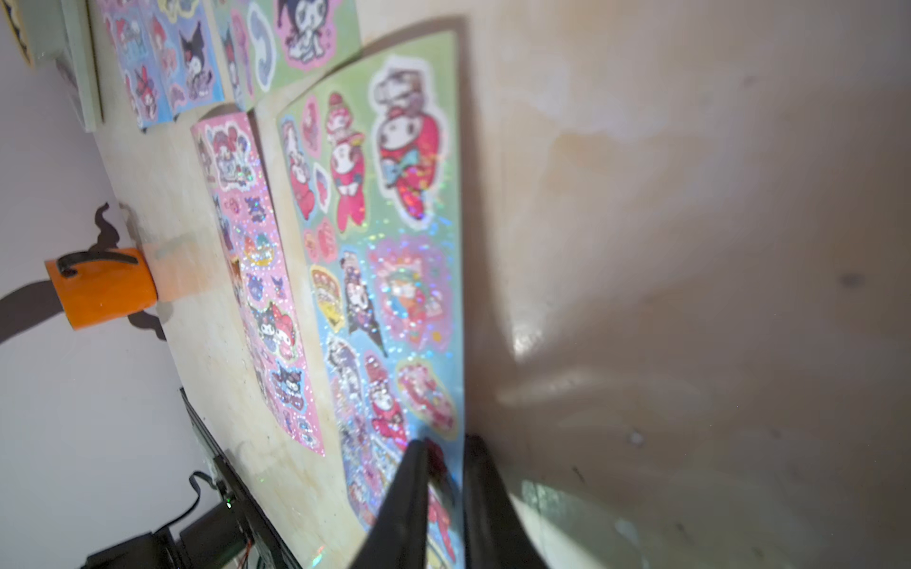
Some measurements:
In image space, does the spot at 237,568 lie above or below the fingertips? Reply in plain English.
The spot at 237,568 appears below the fingertips in the picture.
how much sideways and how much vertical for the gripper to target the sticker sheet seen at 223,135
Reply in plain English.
Shift it 10.3 centimetres left and 7.5 centimetres up.
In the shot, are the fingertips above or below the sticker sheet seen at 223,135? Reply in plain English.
The fingertips appear below the sticker sheet seen at 223,135 in the shot.
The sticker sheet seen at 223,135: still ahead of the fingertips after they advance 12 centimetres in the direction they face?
no
